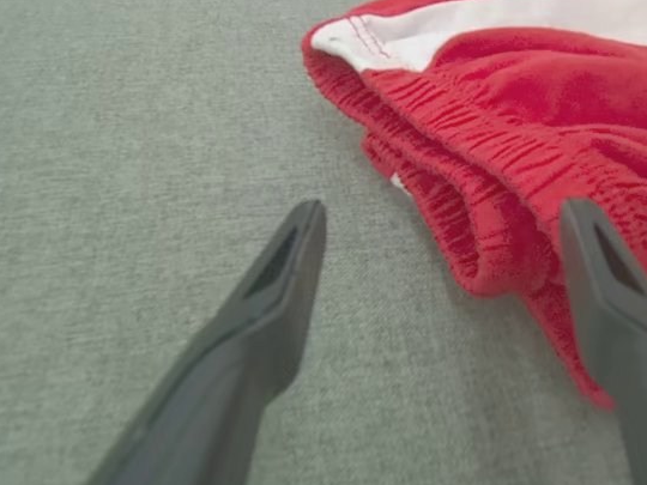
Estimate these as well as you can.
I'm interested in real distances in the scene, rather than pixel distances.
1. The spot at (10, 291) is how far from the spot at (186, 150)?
Straight line: 2.4 inches.
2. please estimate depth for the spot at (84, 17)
Around 10.1 inches.
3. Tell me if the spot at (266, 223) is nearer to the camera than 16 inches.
yes
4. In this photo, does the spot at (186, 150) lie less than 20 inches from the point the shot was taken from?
yes
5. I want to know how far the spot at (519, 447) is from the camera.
It's roughly 4.8 inches from the lens.
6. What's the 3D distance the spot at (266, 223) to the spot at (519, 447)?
Best guess: 3.4 inches.
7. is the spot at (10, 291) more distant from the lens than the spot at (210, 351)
yes
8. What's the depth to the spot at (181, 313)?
I'd estimate 5.9 inches.
